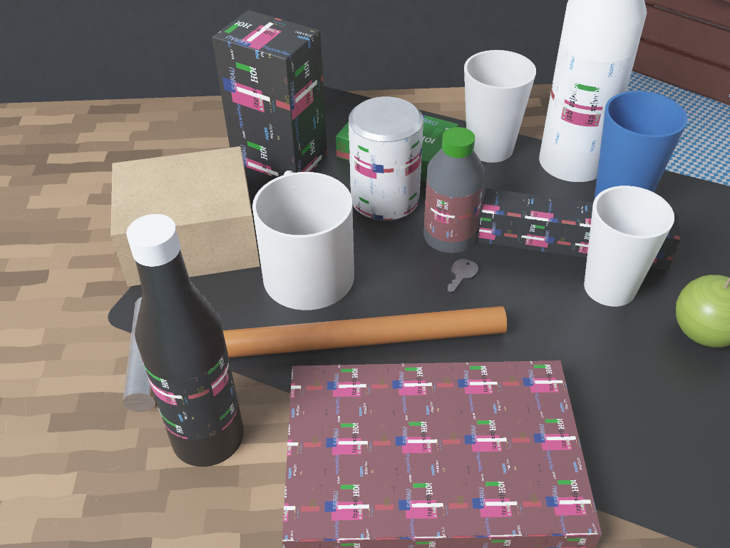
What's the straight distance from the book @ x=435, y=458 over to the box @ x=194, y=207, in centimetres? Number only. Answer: 32.9
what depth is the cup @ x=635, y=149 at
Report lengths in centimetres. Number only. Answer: 76.5
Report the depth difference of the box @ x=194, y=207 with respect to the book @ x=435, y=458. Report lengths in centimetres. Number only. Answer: 14.0
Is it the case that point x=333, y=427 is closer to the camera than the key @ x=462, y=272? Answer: yes
